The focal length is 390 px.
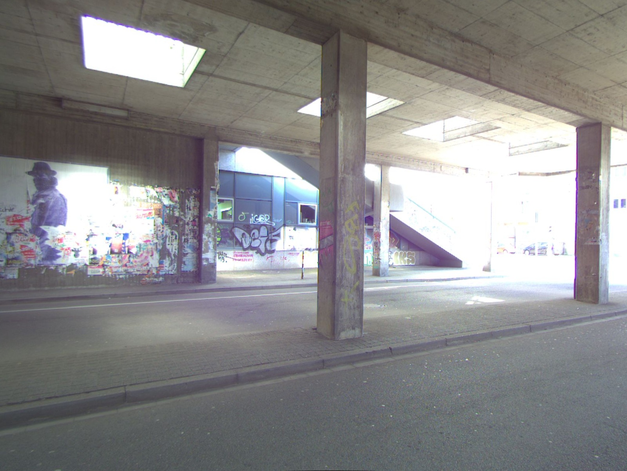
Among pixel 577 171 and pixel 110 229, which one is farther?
pixel 110 229

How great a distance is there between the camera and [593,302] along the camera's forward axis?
8.27m

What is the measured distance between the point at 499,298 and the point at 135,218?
10375 millimetres

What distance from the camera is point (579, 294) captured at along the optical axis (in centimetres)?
883

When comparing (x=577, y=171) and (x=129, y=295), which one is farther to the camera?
(x=129, y=295)

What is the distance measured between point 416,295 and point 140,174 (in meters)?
8.69

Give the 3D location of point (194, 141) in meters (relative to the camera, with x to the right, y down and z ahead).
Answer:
(-3.75, -2.88, 12.54)

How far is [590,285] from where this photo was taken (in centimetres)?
862

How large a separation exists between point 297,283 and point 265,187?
19.6ft

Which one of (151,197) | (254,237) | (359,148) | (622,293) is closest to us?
(359,148)

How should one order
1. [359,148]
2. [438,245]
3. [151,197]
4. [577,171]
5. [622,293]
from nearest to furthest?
[359,148] < [577,171] < [622,293] < [151,197] < [438,245]

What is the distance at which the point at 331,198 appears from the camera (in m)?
5.22

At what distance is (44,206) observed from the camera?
10708 mm

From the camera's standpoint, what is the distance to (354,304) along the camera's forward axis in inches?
343

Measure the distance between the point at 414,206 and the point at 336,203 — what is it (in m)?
14.8

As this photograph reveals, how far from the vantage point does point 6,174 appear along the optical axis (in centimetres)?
1034

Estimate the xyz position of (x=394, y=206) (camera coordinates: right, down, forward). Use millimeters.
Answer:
(3593, -1237, 16935)

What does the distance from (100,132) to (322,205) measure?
8.80m

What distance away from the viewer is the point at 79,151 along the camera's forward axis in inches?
436

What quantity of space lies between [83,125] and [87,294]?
15.1ft

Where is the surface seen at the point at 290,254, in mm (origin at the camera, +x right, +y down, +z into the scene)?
(-1046, 860, 17916)

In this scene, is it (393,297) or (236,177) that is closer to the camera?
(393,297)

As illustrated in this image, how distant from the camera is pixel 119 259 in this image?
11547 millimetres
